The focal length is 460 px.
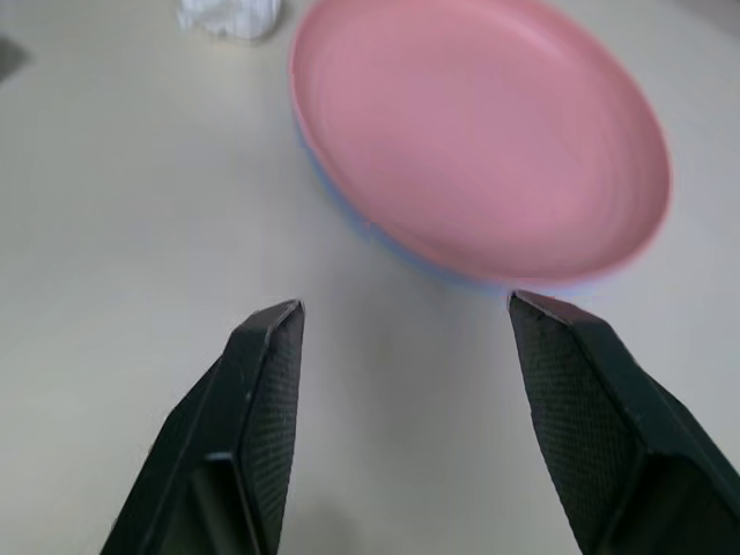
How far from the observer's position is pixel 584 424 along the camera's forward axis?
6.9 cm

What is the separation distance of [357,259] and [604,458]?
0.468ft

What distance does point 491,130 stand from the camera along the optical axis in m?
0.242

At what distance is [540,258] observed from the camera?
211 mm

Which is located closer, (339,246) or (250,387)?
(250,387)

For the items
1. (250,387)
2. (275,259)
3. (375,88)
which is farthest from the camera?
(375,88)

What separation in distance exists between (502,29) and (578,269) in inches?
6.28

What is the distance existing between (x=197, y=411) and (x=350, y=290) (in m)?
0.127

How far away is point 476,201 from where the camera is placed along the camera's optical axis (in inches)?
8.50

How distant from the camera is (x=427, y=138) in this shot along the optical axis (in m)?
0.227

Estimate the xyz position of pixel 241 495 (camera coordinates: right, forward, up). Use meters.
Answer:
(-0.017, 0.061, -0.029)

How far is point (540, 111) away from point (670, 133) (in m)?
0.095

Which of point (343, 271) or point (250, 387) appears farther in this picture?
point (343, 271)

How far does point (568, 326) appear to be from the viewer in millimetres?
75

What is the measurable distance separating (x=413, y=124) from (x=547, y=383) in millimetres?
175

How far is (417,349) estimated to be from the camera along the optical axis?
0.587ft

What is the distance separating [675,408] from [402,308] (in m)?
0.131

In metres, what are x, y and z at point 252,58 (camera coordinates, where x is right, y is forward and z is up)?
(-0.058, 0.234, 0.113)

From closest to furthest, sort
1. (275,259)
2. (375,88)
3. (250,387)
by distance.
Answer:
(250,387)
(275,259)
(375,88)

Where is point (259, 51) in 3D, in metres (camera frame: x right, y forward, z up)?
(-0.055, 0.237, 0.118)

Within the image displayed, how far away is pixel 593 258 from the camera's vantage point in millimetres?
213

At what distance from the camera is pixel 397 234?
19.0cm
